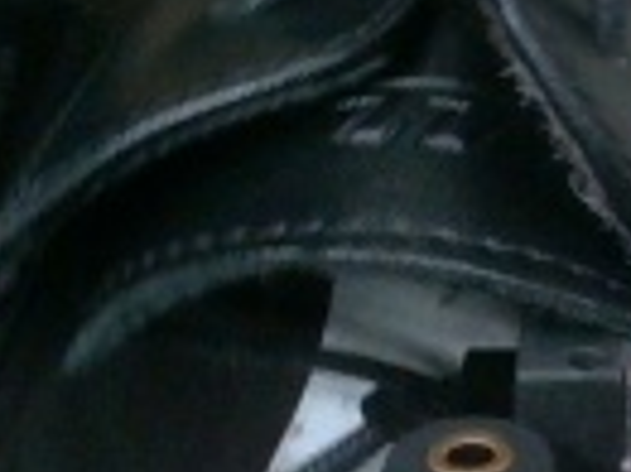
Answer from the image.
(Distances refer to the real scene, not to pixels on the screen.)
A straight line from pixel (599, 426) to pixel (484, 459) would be 1.3 centimetres long.
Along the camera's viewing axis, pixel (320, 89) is 10.5 centimetres out.
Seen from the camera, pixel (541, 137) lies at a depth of 9.4 centimetres.
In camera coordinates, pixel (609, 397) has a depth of 8.2 centimetres.
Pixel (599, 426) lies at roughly 8.2 centimetres from the camera.
